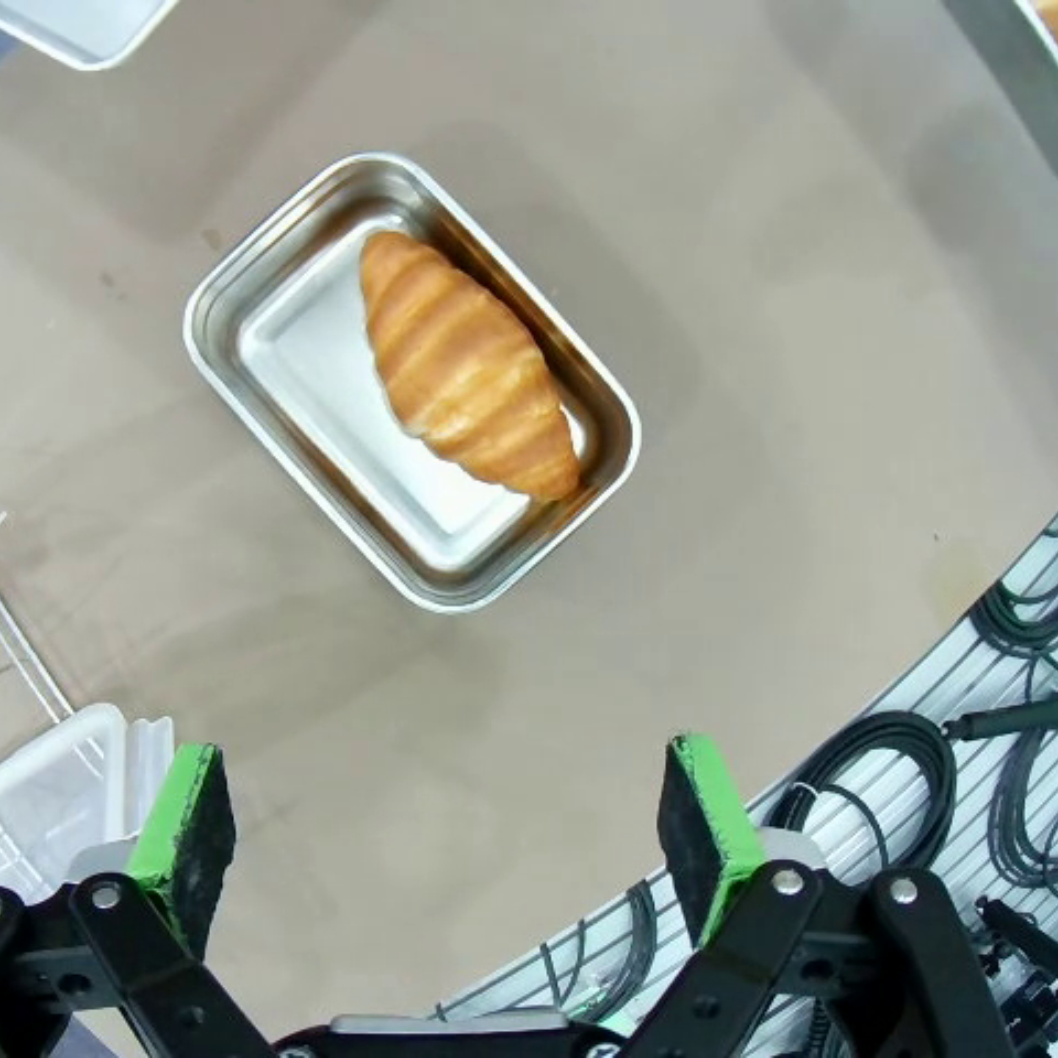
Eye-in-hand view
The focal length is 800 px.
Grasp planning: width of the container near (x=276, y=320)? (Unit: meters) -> About 0.13 m
